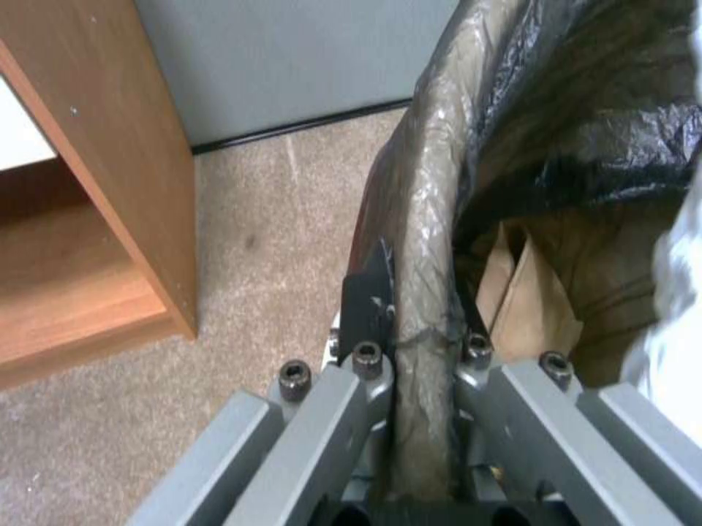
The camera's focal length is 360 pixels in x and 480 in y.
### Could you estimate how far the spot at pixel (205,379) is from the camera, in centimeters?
Around 50.9 cm

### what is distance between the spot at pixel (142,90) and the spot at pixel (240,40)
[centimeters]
Around 18.5 cm

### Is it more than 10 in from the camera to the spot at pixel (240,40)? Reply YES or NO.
YES

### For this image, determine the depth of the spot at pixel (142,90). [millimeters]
Around 495 mm

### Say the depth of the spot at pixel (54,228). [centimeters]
Around 55.2 cm

